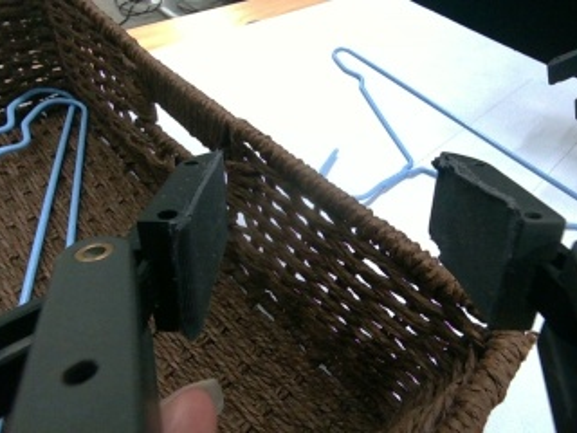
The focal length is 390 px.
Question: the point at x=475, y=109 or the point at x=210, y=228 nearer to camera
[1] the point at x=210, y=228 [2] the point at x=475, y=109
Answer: 1

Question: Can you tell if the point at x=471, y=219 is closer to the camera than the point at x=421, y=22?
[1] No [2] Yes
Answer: 2

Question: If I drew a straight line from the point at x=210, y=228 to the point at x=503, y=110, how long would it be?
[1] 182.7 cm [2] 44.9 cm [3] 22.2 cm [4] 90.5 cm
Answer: 2

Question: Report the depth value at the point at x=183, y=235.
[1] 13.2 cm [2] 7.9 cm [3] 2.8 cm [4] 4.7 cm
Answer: 2

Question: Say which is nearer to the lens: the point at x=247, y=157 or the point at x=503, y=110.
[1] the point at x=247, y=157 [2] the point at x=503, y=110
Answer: 1

